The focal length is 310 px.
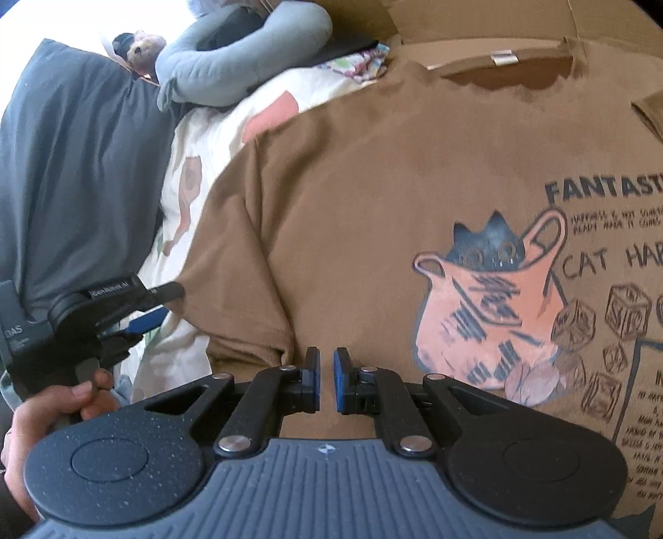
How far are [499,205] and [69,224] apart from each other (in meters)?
0.560

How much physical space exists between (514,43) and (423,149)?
286 millimetres

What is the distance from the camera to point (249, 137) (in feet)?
1.066

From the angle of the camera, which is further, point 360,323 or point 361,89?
point 361,89

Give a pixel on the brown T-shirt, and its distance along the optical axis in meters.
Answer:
[372,207], 0.216 meters

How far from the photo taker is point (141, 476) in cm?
3.9

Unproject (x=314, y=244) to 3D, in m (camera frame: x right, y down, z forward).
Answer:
(-0.009, -0.023, 0.229)

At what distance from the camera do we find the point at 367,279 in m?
0.193

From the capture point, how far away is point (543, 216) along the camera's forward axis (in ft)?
0.466

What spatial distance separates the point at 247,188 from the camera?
0.932 ft

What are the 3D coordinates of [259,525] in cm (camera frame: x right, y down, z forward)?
(-1.0, 3.7, 3.4)

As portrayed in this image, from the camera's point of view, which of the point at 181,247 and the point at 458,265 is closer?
the point at 458,265

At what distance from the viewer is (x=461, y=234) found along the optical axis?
0.170 metres

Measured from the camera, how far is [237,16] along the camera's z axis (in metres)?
0.379

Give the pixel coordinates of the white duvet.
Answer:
[182,216]

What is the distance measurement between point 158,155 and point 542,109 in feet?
1.698

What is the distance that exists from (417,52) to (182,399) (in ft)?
1.689

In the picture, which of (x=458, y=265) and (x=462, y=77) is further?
(x=462, y=77)

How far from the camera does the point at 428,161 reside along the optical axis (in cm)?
20.6
